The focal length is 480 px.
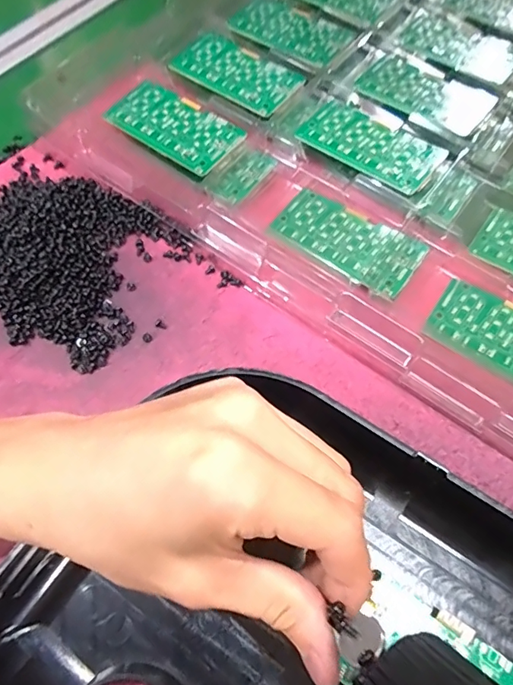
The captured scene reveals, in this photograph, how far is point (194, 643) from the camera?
0.705 ft

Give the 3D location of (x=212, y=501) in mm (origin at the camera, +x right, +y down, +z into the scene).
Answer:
(-12, 44, 133)

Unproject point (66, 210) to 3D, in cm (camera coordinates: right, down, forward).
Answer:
(-12.1, -8.4, 30.7)

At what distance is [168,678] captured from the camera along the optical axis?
0.21 metres

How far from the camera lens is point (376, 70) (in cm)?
36.3

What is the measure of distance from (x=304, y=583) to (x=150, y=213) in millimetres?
242

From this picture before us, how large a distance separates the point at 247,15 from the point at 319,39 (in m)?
0.06

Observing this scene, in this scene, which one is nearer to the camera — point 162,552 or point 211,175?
point 162,552

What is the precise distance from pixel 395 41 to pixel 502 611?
1.286 ft

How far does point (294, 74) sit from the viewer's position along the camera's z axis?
1.150 feet

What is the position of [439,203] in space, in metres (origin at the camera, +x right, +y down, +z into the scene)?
(0.119, -0.090, 0.312)

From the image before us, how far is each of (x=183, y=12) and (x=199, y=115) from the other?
117 millimetres

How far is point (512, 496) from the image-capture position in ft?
0.81

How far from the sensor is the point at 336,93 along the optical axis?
1.174ft

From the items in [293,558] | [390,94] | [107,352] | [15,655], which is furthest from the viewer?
[390,94]

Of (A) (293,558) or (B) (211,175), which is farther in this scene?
(B) (211,175)

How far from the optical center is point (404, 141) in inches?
12.82

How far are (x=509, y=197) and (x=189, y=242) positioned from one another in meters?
0.22

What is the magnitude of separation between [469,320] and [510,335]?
0.92 inches

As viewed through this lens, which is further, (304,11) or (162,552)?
(304,11)

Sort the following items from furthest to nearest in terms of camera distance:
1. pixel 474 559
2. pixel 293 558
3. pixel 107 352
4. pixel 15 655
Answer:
pixel 107 352
pixel 474 559
pixel 15 655
pixel 293 558

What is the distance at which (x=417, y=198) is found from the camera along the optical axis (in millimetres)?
308

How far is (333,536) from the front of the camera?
0.476 feet
